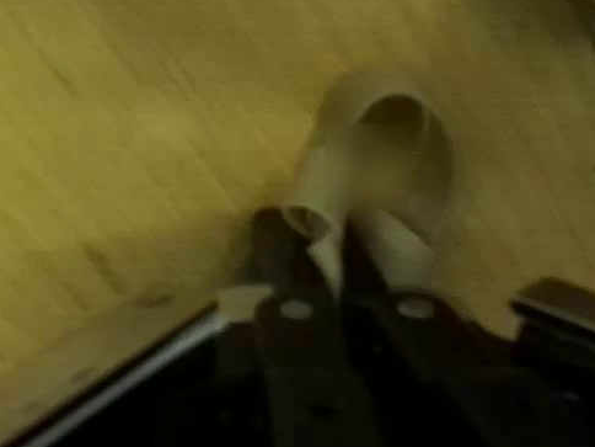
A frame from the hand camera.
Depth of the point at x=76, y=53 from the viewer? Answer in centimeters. 14.2 cm
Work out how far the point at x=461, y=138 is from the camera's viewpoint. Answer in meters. 0.173 m
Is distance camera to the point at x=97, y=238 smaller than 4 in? no
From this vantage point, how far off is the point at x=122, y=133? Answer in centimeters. 15.2 cm
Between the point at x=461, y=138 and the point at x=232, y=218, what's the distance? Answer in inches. 1.8 in
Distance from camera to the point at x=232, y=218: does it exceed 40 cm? no
